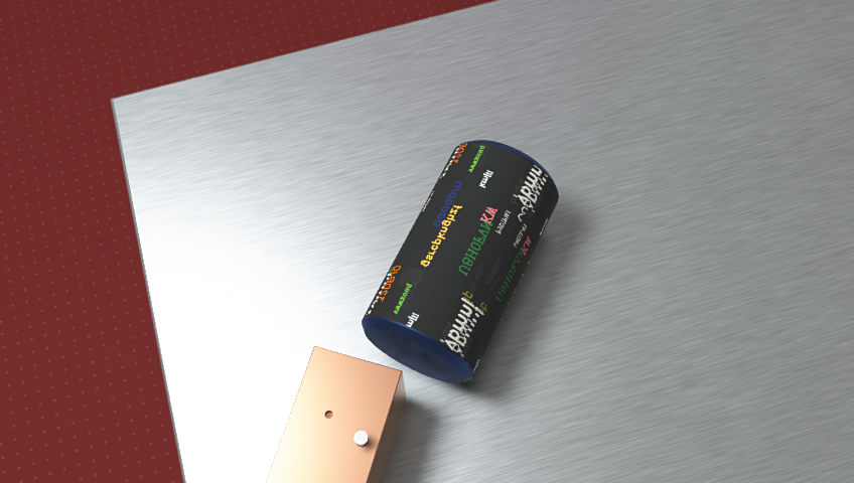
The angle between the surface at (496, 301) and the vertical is 28°.
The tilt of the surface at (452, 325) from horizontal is 27°.
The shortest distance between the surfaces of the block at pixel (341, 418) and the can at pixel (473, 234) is 0.014 m.
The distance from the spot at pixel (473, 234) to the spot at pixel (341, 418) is 0.115 m.
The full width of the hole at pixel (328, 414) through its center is 0.004 m.
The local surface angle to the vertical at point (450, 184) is 50°.
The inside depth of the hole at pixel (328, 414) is 0.004 m.
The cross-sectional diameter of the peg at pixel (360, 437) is 0.007 m.
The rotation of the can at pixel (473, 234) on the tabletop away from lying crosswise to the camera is 64°.
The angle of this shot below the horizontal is 67°.
